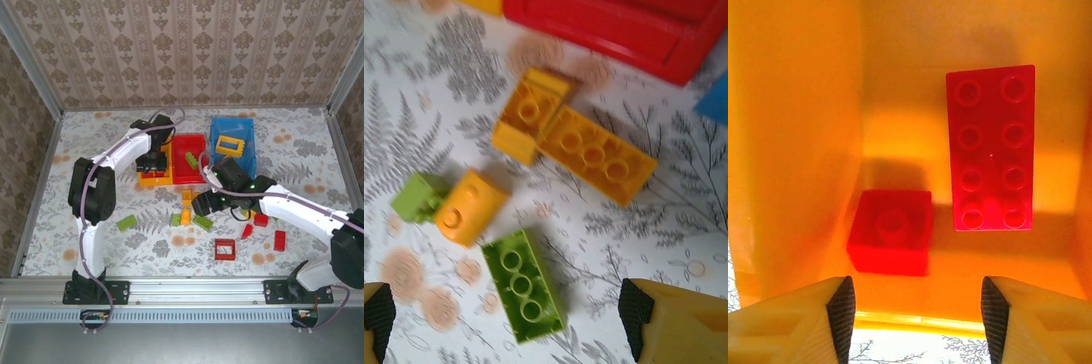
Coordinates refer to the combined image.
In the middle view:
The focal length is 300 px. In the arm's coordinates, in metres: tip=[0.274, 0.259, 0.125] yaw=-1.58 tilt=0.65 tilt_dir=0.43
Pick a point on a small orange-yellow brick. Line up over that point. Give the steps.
Small orange-yellow brick: pixel (470, 206)
Spot straight below the gripper: (556, 256)
Error right in the picture ≈ -0.048 m
Error up in the picture ≈ 0.034 m
Picture right, in the arm's axes = (cos(yaw), sin(yaw)) = (cos(-1.58), sin(-1.58)) = (-0.009, -1.000)
Picture up, in the arm's axes = (-sin(yaw), cos(yaw)) = (1.000, -0.009)
Move = error right * picture right + error up * picture up = -0.048 * (-0.009, -1.000) + 0.034 * (1.000, -0.009) = (0.034, 0.048) m
Target = tip + move = (0.274, 0.259) + (0.034, 0.048) = (0.308, 0.307) m
Distance to move = sqrt(0.034^2 + 0.048^2) = 0.059 m
Already lined up (within 0.02 m)? 0.059 >= 0.02, so no
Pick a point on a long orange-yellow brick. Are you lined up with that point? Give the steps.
Long orange-yellow brick: pixel (595, 157)
Spot straight below the gripper: (556, 256)
Error right in the picture ≈ 0.028 m
Error up in the picture ≈ 0.059 m
Picture right, in the arm's axes = (cos(yaw), sin(yaw)) = (cos(-1.58), sin(-1.58)) = (-0.009, -1.000)
Picture up, in the arm's axes = (-sin(yaw), cos(yaw)) = (1.000, -0.009)
Move = error right * picture right + error up * picture up = 0.028 * (-0.009, -1.000) + 0.059 * (1.000, -0.009) = (0.059, -0.029) m
Target = tip + move = (0.274, 0.259) + (0.059, -0.029) = (0.333, 0.230) m
Distance to move = sqrt(0.059^2 + (-0.029)^2) = 0.066 m
Lined up (within 0.02 m)? 0.066 >= 0.02, so no
